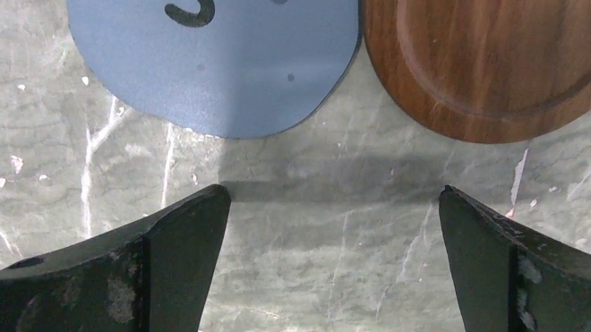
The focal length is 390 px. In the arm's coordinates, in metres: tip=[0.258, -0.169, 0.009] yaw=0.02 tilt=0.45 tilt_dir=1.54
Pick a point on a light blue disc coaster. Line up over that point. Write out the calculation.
Light blue disc coaster: at (215, 9)
Going straight down, the gripper lands at: (331, 188)
Error right in the image ~ -0.035 m
Error up in the image ~ 0.067 m
Image right, in the arm's axes = (cos(yaw), sin(yaw)) = (cos(0.02), sin(0.02)) = (1.000, 0.020)
Image up, in the arm's axes = (-sin(yaw), cos(yaw)) = (-0.020, 1.000)
Move = error right * image right + error up * image up = -0.035 * (1.000, 0.020) + 0.067 * (-0.020, 1.000) = (-0.036, 0.066) m
Goal = tip + move = (0.258, -0.169) + (-0.036, 0.066) = (0.222, -0.103) m
Length of the move = sqrt((-0.036)**2 + 0.066**2) = 0.075 m
Lined up already (within 0.02 m)? 0.075 >= 0.02, so no
